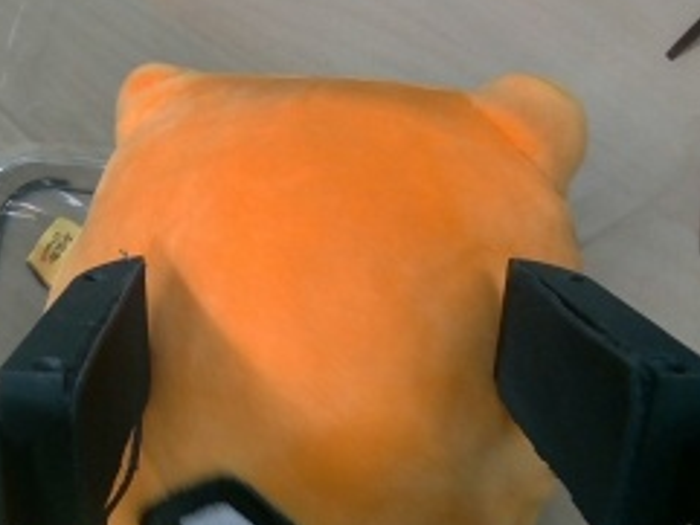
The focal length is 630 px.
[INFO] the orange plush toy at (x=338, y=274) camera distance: 10 cm
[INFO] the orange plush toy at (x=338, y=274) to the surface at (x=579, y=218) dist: 15 cm
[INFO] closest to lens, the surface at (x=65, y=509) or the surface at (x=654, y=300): the surface at (x=65, y=509)
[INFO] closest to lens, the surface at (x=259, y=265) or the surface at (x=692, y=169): the surface at (x=259, y=265)
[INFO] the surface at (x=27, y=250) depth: 22 cm
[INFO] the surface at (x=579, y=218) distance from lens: 22 cm
